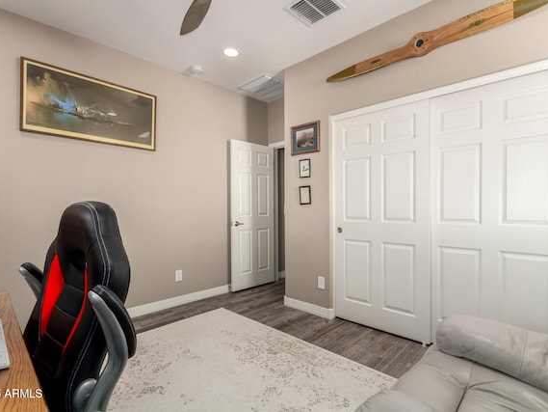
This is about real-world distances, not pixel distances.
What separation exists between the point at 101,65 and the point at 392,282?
11.6 ft

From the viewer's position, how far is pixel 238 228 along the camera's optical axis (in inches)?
162

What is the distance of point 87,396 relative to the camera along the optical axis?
85cm

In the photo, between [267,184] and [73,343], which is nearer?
[73,343]

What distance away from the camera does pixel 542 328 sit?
1919 mm

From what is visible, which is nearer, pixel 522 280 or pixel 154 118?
pixel 522 280

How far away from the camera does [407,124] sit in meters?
2.53

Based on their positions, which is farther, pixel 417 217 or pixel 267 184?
pixel 267 184

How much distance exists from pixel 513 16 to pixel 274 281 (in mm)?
3956

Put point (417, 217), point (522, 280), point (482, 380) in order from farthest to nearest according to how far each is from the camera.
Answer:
point (417, 217) > point (522, 280) > point (482, 380)

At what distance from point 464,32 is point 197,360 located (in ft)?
10.5

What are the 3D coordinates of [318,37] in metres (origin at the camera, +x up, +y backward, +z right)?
(1.65, -2.87, 0.44)

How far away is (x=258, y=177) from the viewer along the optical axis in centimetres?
437

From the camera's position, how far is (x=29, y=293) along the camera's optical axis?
2.61 metres

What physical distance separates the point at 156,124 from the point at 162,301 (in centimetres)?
202

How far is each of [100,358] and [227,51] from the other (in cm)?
303

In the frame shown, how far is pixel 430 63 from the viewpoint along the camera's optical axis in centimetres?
238

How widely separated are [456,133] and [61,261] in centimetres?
262

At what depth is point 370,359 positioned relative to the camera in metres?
2.24

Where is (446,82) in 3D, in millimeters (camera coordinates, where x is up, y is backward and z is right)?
(979, -2296, 1371)

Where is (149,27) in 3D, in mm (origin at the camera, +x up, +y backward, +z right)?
(1622, -2708, -1128)

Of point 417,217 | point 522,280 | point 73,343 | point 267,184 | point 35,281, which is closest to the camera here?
point 73,343

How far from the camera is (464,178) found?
224 centimetres
